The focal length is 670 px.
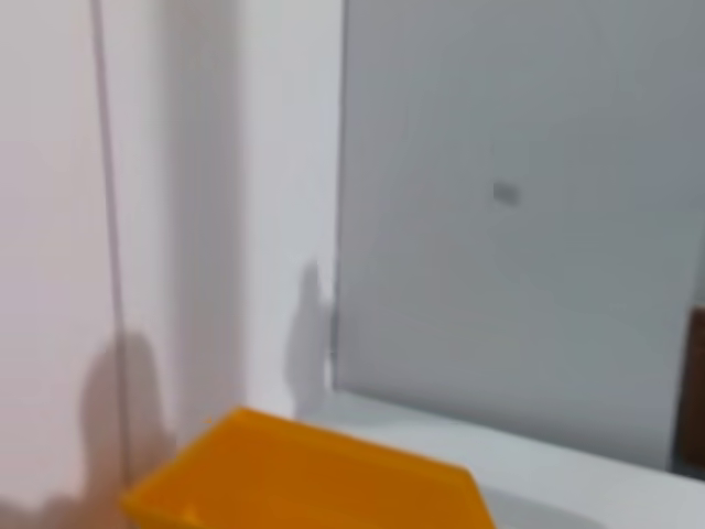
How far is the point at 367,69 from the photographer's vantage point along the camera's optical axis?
776 mm

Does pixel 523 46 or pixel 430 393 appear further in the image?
pixel 430 393

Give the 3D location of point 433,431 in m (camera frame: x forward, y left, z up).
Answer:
(0.754, -0.098, -0.183)

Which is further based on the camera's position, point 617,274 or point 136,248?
point 617,274

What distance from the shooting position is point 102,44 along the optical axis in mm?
421

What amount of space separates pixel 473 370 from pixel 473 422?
6.6 cm

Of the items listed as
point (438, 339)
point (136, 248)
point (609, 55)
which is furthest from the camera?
point (438, 339)

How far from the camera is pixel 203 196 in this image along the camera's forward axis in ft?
1.80

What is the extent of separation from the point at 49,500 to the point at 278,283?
1.063 ft

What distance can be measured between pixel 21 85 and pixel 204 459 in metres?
0.26

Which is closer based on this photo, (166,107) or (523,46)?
(166,107)

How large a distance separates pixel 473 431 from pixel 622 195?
0.31m

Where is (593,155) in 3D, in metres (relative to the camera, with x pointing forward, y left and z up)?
(0.726, -0.266, 0.120)

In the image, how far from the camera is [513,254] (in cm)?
77.1

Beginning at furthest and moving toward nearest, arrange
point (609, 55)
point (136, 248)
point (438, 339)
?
1. point (438, 339)
2. point (609, 55)
3. point (136, 248)

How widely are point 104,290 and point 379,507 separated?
0.24 metres

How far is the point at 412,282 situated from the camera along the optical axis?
81.6 centimetres

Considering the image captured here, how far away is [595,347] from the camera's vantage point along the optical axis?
0.77 metres

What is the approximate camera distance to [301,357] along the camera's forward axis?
776 millimetres

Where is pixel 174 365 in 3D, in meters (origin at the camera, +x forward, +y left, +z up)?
(0.535, 0.136, -0.077)

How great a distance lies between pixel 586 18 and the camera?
27.54 inches

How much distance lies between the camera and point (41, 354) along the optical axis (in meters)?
0.40

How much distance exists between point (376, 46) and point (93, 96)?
1.384 feet
